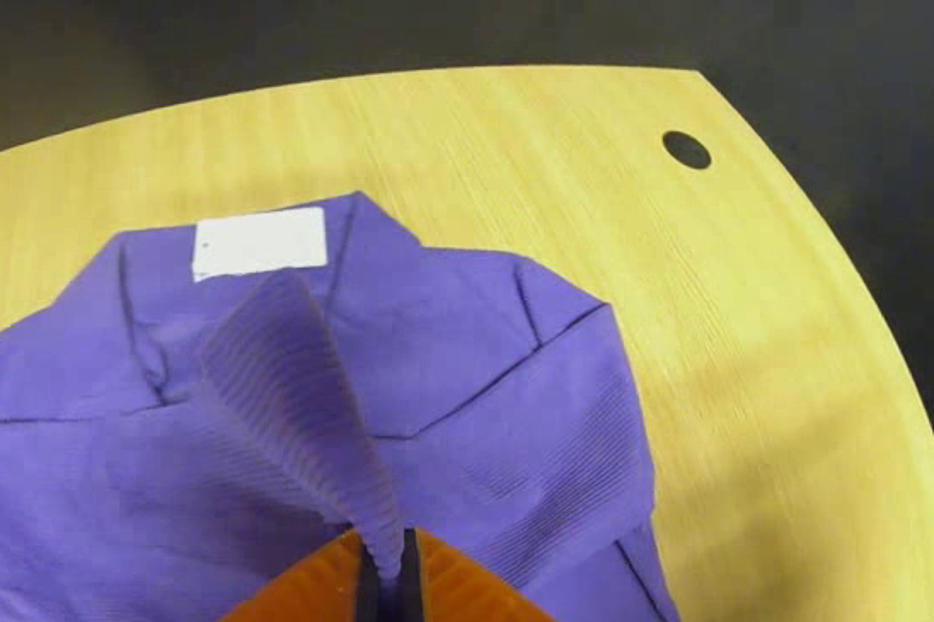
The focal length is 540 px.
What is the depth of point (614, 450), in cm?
28.4
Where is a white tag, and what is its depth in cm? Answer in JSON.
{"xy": [275, 239], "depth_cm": 36.7}
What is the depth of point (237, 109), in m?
0.450
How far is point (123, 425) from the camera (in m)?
0.298
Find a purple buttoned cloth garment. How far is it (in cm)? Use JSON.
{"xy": [191, 421], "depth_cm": 30.3}
